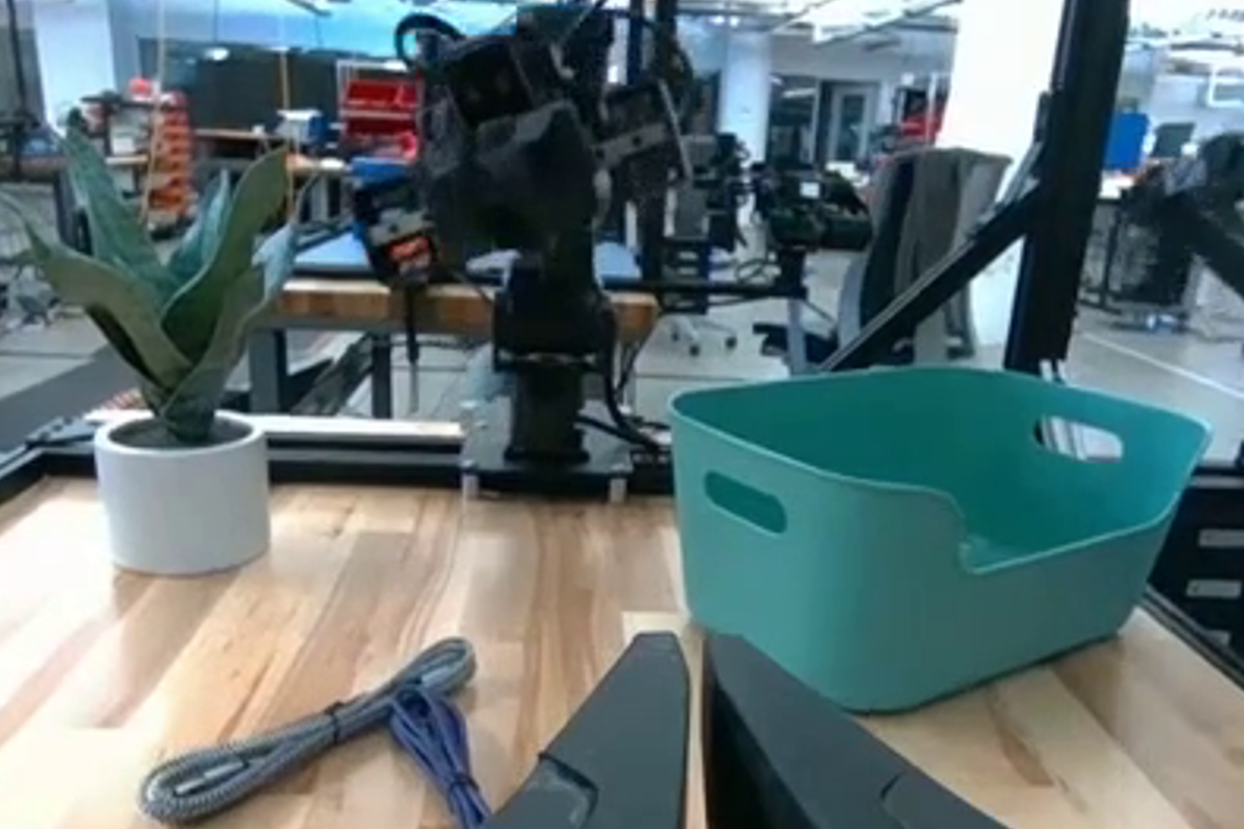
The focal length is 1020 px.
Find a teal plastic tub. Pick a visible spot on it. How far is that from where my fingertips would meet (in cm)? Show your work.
Where the fingertips would meet: pixel (718, 688), depth ≈ 11.0 cm
Teal plastic tub: pixel (933, 534), depth ≈ 44.1 cm
Ahead = object depth - fingertip depth = 44.1 - 11.0 = 33.1 cm
Right of the fingertips ≈ 12.4 cm
Down from the fingertips ≈ -0.8 cm
Distance = sqrt(ahead^2 + right^2 + down^2) = sqrt(33.1^2 + 12.4^2 + (-0.8)^2) = 35.4 cm
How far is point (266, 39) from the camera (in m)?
4.597
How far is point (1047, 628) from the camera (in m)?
0.520
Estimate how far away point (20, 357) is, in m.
4.413
